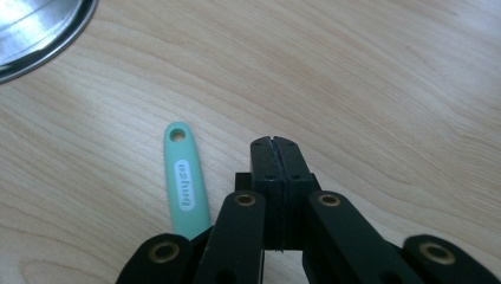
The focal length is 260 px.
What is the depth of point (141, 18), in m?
0.163
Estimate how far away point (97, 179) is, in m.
0.124
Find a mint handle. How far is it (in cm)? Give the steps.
Location: (184, 182)
Edges: (167, 183), (202, 177)
Apparent size = √((202 - 167)² + (183 - 177)²) = 36 px
Physical size ≈ 1.6 cm
Depth = focal length × physical size / apparent size = 260 × 1.6 / 36 = 11.6 cm
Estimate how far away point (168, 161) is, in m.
0.124
